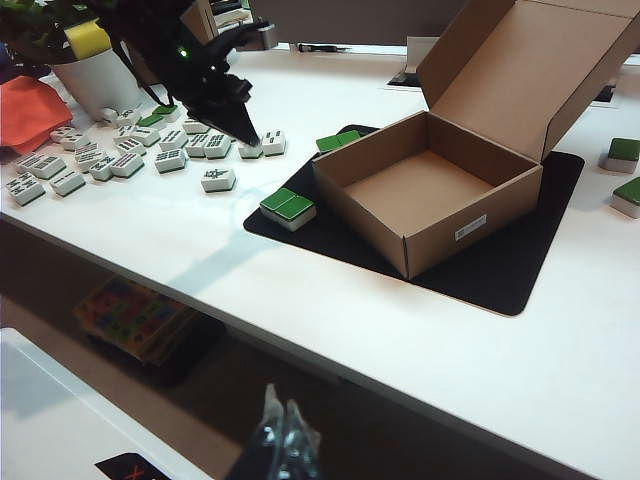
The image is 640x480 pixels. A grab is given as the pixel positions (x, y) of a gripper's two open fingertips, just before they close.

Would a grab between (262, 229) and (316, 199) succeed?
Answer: No

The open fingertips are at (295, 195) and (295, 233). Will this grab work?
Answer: Yes

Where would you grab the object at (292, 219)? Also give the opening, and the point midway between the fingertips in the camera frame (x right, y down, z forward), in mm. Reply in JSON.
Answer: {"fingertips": [[250, 224], [301, 191]], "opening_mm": 88, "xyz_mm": [-67, -42, 622]}

